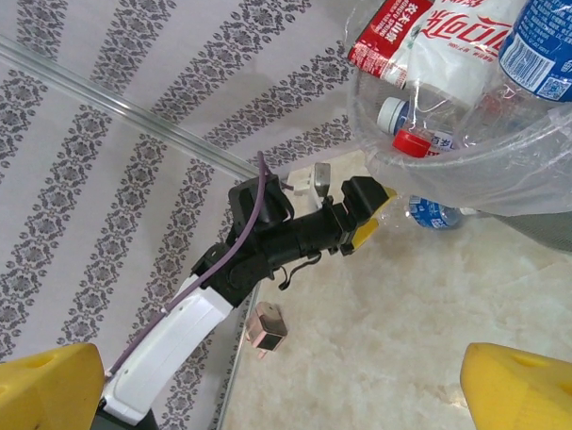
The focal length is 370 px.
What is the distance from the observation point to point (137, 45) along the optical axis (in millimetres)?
648

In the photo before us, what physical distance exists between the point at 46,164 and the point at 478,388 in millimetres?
867

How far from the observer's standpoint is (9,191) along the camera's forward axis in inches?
27.94

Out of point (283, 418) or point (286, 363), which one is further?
point (286, 363)

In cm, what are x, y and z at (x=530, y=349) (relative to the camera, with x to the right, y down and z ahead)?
(27.5, 15.1, 41.4)

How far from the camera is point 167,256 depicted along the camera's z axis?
88.3 cm

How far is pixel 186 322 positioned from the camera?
0.448 meters

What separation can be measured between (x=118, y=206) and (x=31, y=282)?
8.88 inches

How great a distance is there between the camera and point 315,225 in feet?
1.681

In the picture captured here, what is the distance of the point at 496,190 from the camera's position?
250 millimetres

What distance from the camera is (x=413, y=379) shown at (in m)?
0.508

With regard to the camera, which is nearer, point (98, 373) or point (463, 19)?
point (98, 373)

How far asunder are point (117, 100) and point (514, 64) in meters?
0.811

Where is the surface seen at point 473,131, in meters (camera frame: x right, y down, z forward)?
(0.132, -0.059, 0.263)

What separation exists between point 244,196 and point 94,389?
0.390 meters

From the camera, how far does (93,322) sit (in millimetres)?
774

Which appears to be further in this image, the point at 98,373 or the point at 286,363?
the point at 286,363
